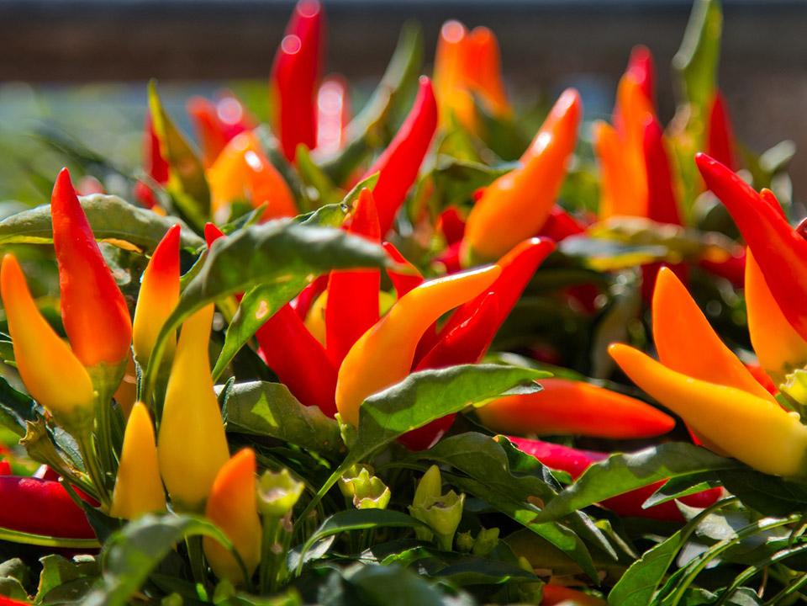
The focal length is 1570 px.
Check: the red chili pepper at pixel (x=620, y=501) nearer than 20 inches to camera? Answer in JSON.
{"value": true}
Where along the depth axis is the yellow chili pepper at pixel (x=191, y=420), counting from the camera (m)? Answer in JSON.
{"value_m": 0.280}
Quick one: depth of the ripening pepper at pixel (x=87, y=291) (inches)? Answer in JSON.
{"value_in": 11.4}
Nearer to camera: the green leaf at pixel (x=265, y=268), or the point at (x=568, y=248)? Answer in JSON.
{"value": "green leaf at pixel (x=265, y=268)"}
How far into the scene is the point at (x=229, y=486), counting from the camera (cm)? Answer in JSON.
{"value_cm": 27.0}
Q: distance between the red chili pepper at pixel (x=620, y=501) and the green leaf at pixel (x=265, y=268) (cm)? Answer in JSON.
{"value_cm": 10.8}
